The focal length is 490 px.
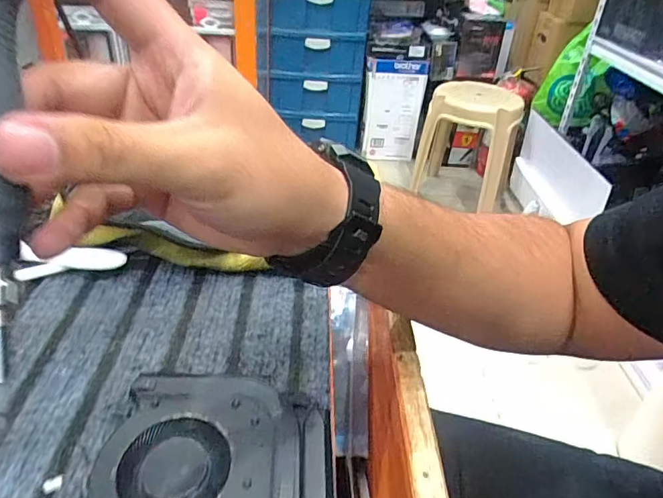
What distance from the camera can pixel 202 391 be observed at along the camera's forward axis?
257 mm

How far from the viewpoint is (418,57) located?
6.765ft

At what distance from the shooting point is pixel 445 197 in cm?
211.2

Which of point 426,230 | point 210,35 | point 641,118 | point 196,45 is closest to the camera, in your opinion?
point 196,45

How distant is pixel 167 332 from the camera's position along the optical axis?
0.302 meters

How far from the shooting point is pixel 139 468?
224 millimetres

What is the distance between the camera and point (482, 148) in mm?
2237

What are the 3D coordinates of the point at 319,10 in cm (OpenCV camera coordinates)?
(-5.2, -100.7, 197.4)

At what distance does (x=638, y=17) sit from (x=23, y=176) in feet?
5.162

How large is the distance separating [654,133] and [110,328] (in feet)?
5.218

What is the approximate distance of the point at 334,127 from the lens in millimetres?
2287

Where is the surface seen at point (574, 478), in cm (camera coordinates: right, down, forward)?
(21.8, 20.4, 45.5)

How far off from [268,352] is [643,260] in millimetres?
224

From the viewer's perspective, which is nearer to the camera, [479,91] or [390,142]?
[479,91]

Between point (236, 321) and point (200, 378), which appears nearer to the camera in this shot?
point (200, 378)

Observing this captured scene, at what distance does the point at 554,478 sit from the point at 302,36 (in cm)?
195.6

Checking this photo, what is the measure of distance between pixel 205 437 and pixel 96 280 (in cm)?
15.4

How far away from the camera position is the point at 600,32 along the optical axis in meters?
1.411

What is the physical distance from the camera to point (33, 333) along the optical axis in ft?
0.959

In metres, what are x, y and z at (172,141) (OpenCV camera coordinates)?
(-0.055, -0.037, 0.164)

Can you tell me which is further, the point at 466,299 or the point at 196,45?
the point at 466,299

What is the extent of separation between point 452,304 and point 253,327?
0.124m

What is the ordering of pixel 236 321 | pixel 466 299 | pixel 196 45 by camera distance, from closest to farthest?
pixel 196 45 → pixel 466 299 → pixel 236 321
